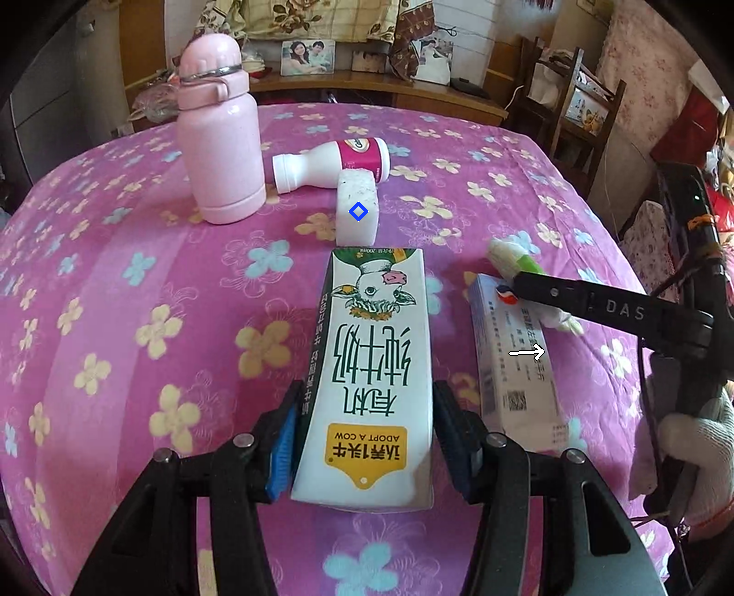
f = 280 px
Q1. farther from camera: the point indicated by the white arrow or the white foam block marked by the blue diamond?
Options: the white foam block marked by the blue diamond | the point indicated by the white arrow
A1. the white foam block marked by the blue diamond

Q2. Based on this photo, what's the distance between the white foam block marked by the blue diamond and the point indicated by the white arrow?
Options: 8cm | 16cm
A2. 16cm

